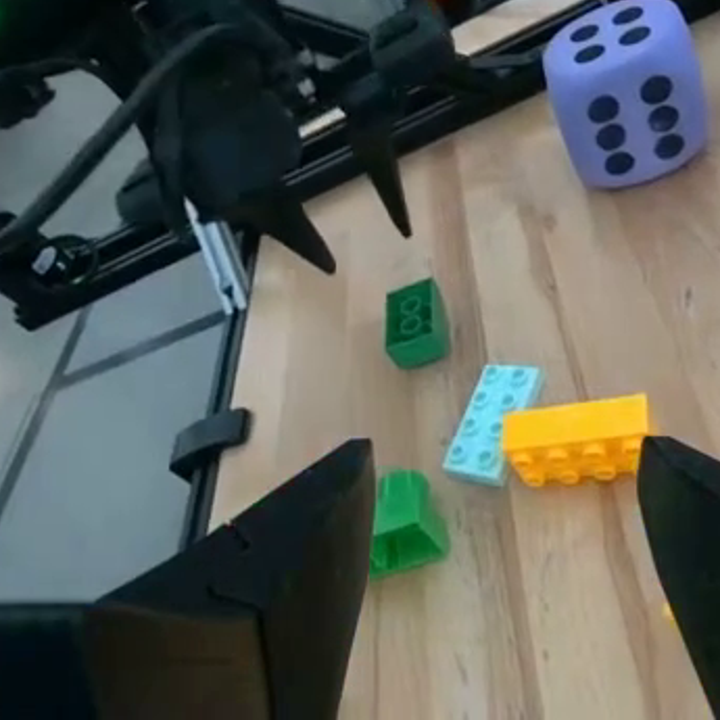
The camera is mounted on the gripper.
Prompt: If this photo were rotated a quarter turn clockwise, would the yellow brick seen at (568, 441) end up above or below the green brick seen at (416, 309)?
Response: Below.

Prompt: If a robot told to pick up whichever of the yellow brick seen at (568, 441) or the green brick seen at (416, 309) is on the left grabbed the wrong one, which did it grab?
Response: The yellow brick.

